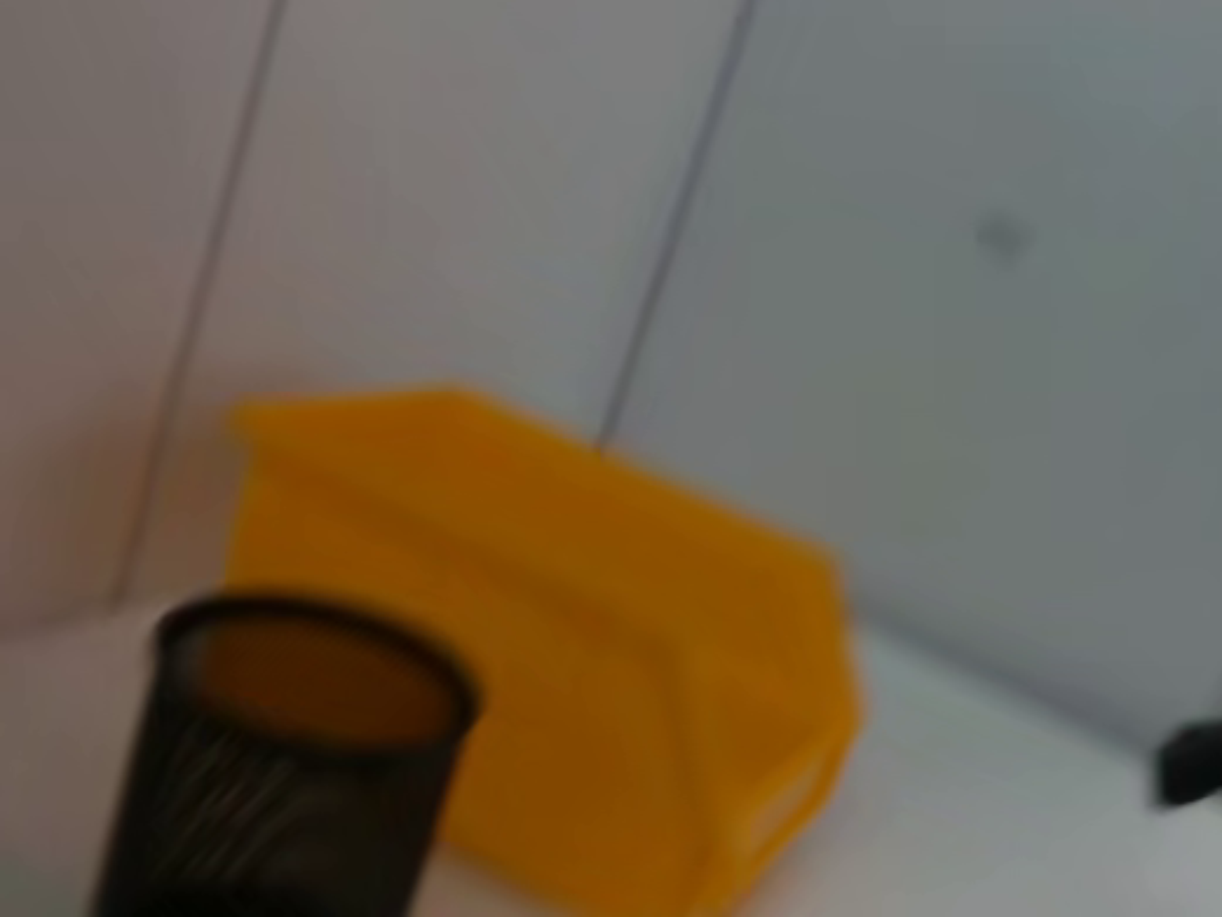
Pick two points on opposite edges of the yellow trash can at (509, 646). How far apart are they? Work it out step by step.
Physical size ≈ 23.4 cm
Opposite edges: (236, 523), (828, 791)
Apparent size = sqrt((828 - 236)^2 + (791 - 523)^2) = 650 px
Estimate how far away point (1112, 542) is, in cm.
83.8
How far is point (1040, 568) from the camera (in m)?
0.85
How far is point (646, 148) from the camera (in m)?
0.83
